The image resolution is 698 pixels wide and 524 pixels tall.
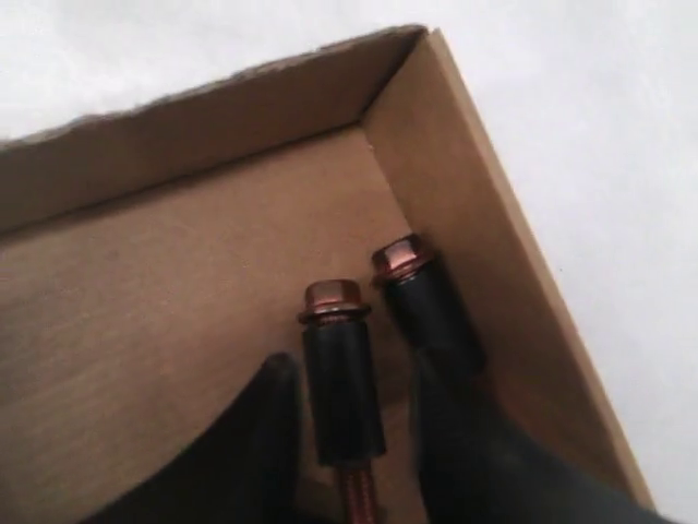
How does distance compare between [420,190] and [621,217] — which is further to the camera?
[621,217]

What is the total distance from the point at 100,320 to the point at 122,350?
10 millimetres

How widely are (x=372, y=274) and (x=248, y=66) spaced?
0.08m

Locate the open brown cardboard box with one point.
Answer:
(218,119)

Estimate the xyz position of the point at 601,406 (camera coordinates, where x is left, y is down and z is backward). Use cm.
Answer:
(-5.5, 3.7, -11.9)

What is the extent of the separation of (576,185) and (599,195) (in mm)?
10

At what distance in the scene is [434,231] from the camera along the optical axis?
0.521 ft

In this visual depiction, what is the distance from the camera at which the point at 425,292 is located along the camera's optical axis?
15.1 centimetres

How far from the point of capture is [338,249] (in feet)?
0.56

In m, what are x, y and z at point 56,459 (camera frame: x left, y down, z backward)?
(0.076, 0.057, -0.141)

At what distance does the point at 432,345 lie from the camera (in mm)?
152

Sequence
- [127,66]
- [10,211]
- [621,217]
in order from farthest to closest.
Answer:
[621,217], [127,66], [10,211]

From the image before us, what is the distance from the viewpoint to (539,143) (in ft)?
0.65

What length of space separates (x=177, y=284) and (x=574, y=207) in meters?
0.14

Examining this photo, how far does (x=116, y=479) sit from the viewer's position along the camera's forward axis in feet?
0.47

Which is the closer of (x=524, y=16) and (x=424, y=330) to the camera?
(x=424, y=330)

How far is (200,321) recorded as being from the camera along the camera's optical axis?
0.15m

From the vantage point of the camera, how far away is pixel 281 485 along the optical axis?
94 millimetres
